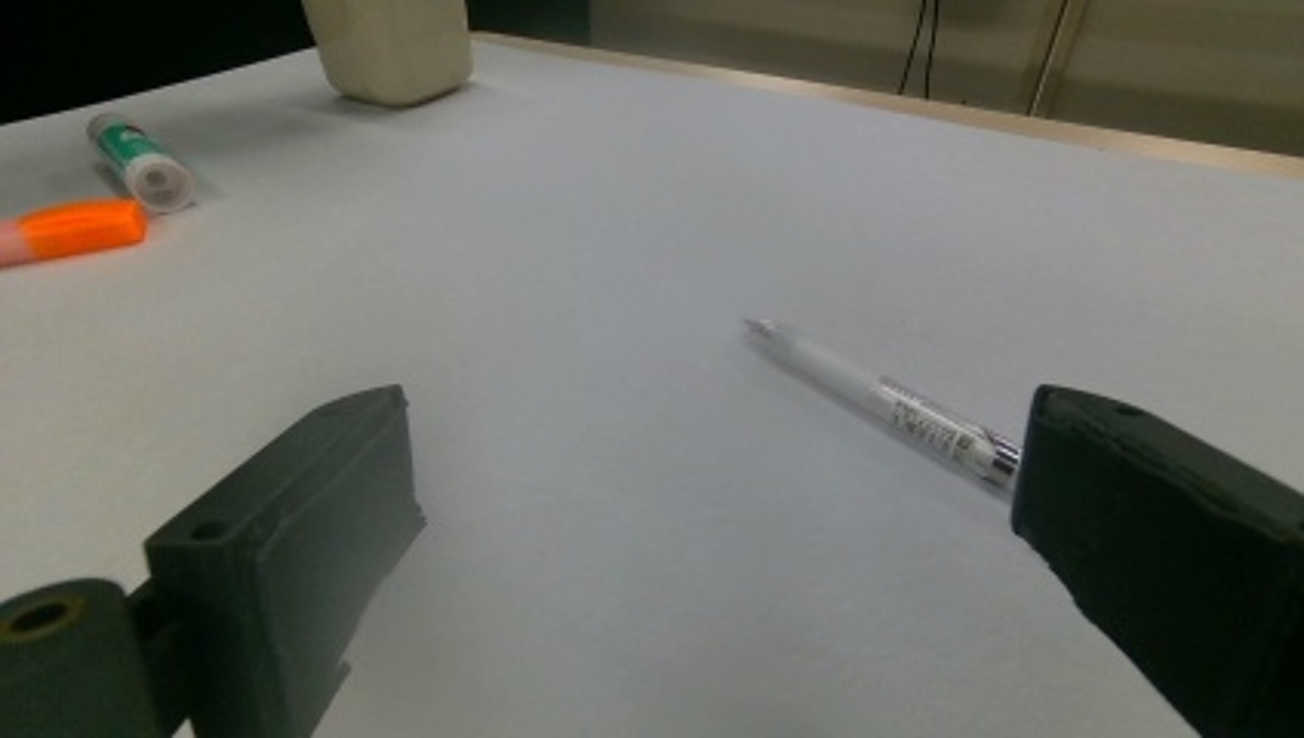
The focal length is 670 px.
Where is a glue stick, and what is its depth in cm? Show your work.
Pixel: (152, 173)
Edge pixels: (122, 180), (157, 145)
Apparent size = sqrt((157 - 122)^2 + (180 - 145)^2) = 49 px
True size ≈ 2.3 cm
Depth = focal length * true size / apparent size = 670 * 2.3 / 49 = 31.4 cm
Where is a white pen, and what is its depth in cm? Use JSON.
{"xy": [958, 438], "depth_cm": 17.9}
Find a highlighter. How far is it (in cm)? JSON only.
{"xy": [87, 226], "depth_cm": 28.8}
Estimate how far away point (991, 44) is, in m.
1.246
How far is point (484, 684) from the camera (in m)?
0.140
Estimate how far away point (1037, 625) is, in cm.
14.5
